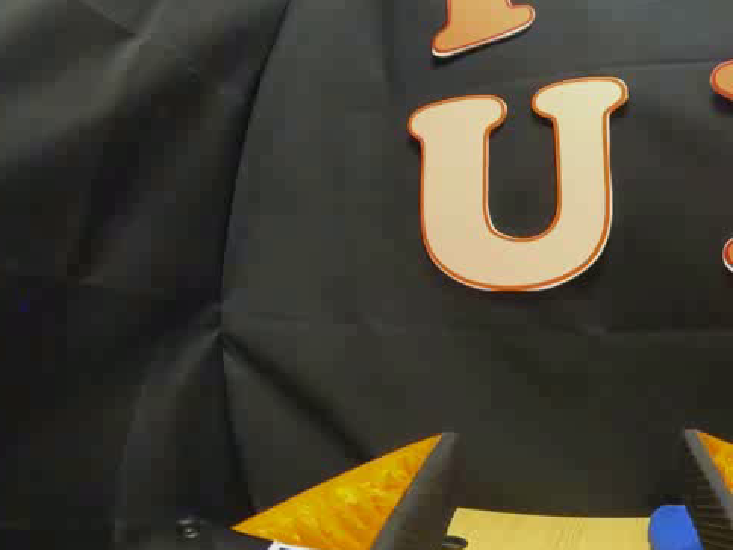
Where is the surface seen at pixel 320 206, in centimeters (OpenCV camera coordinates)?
(-7.7, -11.9, 77.0)

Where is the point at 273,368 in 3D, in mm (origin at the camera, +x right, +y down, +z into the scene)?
(-165, 173, 794)

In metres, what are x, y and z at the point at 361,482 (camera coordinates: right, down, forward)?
(-0.007, 0.064, 0.125)

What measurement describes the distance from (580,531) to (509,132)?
2.163 feet

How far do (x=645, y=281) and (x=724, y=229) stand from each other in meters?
0.123

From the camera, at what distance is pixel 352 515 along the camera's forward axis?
0.106m

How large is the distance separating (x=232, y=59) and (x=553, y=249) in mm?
652

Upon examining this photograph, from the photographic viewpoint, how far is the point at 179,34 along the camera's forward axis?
653mm

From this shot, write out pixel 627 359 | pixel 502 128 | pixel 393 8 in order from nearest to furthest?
pixel 627 359
pixel 502 128
pixel 393 8

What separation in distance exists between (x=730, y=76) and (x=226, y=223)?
80.6 cm

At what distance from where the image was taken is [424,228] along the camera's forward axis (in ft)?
2.266

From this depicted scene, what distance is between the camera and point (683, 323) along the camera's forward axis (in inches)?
19.06

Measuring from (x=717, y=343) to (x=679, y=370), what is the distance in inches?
2.45

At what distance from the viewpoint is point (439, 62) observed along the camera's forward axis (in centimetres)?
69.3

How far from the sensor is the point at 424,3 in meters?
0.709

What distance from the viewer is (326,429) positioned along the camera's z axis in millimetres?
771

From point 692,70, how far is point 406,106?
1.416ft

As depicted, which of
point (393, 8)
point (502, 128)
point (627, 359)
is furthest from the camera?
point (393, 8)

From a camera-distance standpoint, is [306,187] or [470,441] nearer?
[470,441]

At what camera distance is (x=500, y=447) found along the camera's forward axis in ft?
2.118

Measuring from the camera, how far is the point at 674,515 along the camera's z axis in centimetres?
47.9

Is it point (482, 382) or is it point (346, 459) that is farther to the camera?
point (346, 459)
